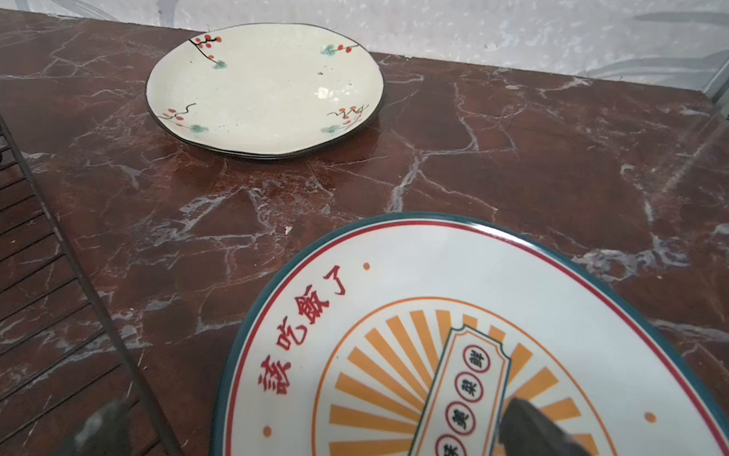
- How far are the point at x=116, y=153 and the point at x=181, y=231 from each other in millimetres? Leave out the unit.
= 96
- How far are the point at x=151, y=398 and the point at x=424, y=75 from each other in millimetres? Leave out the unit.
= 333
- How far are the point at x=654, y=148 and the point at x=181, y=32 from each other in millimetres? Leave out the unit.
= 460
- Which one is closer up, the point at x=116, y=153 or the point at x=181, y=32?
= point at x=116, y=153
